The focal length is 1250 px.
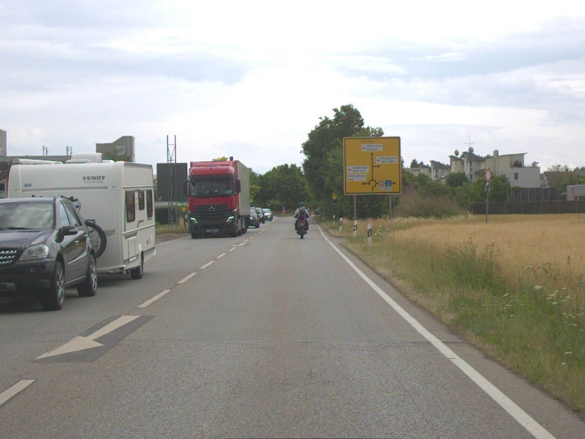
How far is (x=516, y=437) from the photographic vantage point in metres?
8.22

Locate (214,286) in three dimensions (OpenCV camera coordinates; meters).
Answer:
(-1.42, 1.22, 22.93)

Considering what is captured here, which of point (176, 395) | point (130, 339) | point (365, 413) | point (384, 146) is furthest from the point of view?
point (384, 146)

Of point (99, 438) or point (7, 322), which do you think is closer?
point (99, 438)

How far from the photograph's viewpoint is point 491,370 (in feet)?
38.1

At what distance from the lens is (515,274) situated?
21.0m

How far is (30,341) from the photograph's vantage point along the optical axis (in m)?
14.0

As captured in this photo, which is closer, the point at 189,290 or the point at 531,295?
the point at 531,295

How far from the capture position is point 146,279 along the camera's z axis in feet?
84.4

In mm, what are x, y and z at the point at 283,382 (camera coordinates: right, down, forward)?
(-76, 1368, 10626)

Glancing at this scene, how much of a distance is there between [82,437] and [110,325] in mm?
7584

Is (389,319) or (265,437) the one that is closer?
(265,437)

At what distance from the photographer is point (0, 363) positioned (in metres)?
12.0

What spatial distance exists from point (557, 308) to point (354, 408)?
6448 millimetres

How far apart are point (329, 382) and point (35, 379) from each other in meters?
2.51

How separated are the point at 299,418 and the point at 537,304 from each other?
8014 mm

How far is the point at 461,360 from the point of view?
1228 centimetres

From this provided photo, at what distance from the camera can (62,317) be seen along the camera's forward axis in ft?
56.5

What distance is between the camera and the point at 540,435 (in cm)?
836

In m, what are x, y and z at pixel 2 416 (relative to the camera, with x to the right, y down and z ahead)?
(-2.06, 1.39, 8.91)

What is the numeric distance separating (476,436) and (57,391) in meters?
3.63

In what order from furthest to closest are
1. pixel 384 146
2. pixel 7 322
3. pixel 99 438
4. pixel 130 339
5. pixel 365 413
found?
pixel 384 146
pixel 7 322
pixel 130 339
pixel 365 413
pixel 99 438

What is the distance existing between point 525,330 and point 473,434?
610 cm
